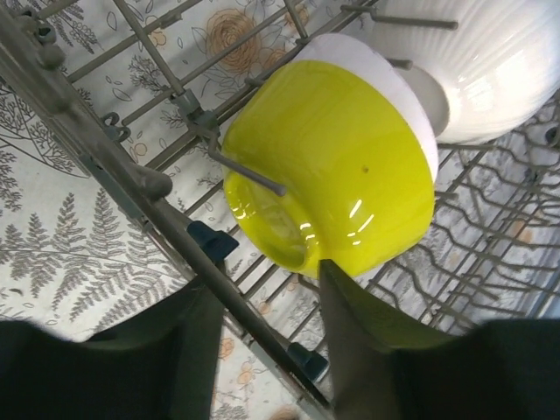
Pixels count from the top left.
Is the distance from the camera to point (468, 232) smaller than the distance from the camera to point (318, 204)?
A. Yes
B. No
Answer: B
Camera distance of point (329, 234)?
A. 31.5 cm
B. 15.2 cm
Answer: B
how much deeper in the frame is point (501, 310) than point (318, 247)
A. 25.4 cm
B. 40.3 cm
C. 16.0 cm
Answer: B
